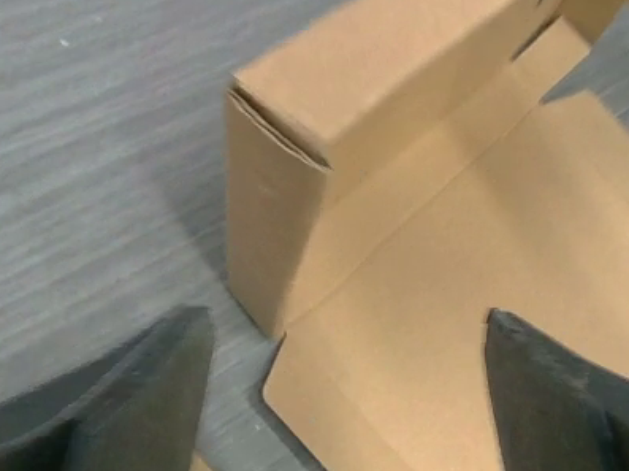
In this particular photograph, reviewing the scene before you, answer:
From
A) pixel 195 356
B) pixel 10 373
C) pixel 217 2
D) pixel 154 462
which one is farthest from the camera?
pixel 217 2

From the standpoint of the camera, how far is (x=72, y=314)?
0.245 metres

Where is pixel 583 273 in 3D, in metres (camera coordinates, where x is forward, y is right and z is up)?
(0.305, 0.136, -0.019)

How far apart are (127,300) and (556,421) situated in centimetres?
19.1

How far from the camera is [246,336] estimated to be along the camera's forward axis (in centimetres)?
25.7

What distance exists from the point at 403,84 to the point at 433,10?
2.3 cm

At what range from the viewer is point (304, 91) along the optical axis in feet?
0.471

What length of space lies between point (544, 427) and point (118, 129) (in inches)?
8.83

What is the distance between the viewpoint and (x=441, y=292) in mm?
283

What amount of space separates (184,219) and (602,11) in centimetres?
24.2

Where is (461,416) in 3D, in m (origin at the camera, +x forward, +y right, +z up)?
(0.266, 0.064, -0.079)

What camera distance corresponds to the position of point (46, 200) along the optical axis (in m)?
0.256

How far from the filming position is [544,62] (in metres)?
0.342

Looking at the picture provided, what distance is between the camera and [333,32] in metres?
0.151

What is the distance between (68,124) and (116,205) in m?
0.041

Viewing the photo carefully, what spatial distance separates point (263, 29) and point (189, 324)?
208 mm

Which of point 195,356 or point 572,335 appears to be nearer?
point 195,356

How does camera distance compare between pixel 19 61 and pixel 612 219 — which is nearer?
pixel 19 61

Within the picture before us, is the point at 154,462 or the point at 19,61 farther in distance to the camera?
the point at 19,61

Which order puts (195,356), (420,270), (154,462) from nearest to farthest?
(154,462) < (195,356) < (420,270)

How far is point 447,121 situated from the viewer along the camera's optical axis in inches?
12.37

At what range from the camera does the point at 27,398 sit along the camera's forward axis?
0.093m

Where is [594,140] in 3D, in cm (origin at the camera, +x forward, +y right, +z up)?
(33.5, 15.6, 5.3)
